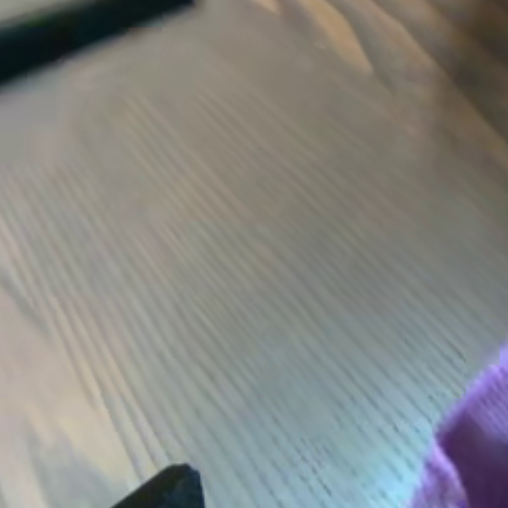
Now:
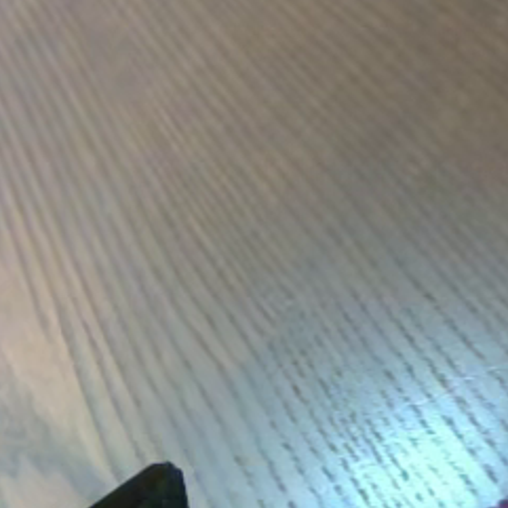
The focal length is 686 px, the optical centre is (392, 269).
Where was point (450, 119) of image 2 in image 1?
[365, 221]
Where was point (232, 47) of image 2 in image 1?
[214, 178]
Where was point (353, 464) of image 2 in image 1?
[319, 469]
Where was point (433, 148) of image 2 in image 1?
[356, 243]
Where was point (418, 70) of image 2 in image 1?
[342, 189]
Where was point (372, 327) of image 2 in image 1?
[325, 372]
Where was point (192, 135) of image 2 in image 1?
[190, 245]
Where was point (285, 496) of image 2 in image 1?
[275, 500]
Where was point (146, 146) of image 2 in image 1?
[157, 255]
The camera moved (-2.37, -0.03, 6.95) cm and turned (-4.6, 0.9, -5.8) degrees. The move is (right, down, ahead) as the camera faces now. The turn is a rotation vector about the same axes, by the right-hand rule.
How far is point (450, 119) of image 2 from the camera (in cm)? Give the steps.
Same point in image 1: (365, 221)
Lens distortion: small
Without the rotation = (365, 221) rotated by (4.6, -0.9, 5.8) degrees = (362, 162)
Shift in x = 362 - 450 = -88 px
Pixels from centre = 362 - 392 = -30 px
Depth = (focal length * move right - pixels from centre * move ahead) / shift = (686 * (-2.37) - (-30) * 6.95) / (-88) = (-1625.82 - (-208.5)) / (-88) = -1417.32 / (-88) = 16.1 cm
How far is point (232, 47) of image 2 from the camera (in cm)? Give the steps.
Same point in image 1: (214, 178)
Lens distortion: small
Without the rotation = (214, 178) rotated by (4.6, -0.9, 5.8) degrees = (213, 102)
Shift in y = 102 - 47 = 55 px
Pixels from centre = 102 - 269 = -167 px
Depth = (focal length * move down - pixels from centre * move ahead) / shift = (686 * (-0.03) - (-167) * 6.95) / 55 = (-20.58 - (-1160.65)) / 55 = 1140.07 / 55 = 20.7 cm
